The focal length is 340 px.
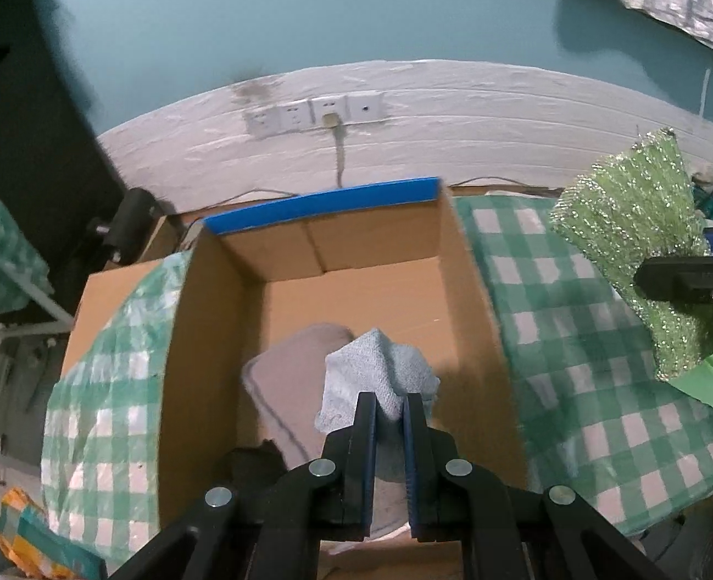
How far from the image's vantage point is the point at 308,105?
0.71m

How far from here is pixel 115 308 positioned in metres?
0.38

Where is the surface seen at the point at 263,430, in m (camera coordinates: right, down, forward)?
(-0.088, 0.127, 0.283)

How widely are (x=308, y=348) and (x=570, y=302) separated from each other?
279 mm

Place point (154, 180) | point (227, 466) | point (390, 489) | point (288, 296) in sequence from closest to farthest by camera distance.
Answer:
point (390, 489) < point (227, 466) < point (288, 296) < point (154, 180)

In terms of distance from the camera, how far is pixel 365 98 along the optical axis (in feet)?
2.29

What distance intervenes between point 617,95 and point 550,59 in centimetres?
22.6

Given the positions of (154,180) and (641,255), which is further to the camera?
(154,180)

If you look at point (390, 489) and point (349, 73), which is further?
point (349, 73)

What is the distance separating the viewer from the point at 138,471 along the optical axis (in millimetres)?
278

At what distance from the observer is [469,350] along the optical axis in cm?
24.9

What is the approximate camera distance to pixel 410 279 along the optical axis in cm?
34.8

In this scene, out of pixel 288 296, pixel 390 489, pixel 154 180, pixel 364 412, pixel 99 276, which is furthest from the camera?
pixel 154 180

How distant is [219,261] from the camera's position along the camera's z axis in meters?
0.32

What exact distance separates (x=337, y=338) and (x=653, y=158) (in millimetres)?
271

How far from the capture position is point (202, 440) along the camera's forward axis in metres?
0.23

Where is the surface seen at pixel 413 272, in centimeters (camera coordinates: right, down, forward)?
(6.0, -1.8, 35.2)

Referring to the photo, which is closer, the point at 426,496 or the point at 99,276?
the point at 426,496

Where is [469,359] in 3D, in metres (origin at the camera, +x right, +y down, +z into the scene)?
(0.089, 0.054, 0.251)

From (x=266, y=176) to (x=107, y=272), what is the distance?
574 millimetres

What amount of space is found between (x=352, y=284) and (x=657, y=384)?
0.37 meters

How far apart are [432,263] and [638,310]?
0.25 m

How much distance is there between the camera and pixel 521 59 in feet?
1.83
